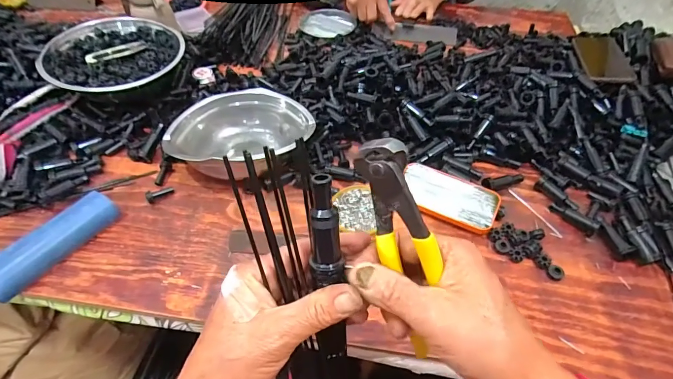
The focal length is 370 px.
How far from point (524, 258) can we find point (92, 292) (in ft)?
1.794

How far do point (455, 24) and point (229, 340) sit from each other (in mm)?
899

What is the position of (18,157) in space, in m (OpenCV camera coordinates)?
(-0.486, -0.049, 0.591)

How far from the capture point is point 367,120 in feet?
2.054

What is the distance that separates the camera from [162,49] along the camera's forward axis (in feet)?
2.356

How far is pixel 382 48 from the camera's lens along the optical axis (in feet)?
2.696

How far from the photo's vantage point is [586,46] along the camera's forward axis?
4.366 ft

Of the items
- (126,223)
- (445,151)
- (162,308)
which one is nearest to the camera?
(162,308)

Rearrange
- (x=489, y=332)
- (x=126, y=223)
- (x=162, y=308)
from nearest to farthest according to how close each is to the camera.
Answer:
(x=489, y=332)
(x=162, y=308)
(x=126, y=223)

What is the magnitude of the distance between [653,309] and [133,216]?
69.4 centimetres

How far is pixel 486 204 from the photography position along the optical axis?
20.78 inches

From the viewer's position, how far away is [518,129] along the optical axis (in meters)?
0.614

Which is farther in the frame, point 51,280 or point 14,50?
point 14,50

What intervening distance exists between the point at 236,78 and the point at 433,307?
0.658 meters

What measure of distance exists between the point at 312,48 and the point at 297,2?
0.272m

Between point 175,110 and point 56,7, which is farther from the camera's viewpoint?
point 56,7

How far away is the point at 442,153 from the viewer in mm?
590

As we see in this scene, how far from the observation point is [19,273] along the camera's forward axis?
469mm

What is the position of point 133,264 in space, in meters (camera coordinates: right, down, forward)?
(-0.264, 0.098, 0.497)

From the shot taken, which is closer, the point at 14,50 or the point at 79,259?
the point at 79,259

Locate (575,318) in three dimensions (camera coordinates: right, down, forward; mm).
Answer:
(286, 154, 438)

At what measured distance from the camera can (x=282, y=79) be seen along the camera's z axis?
0.723 metres

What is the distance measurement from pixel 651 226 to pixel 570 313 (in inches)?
7.14
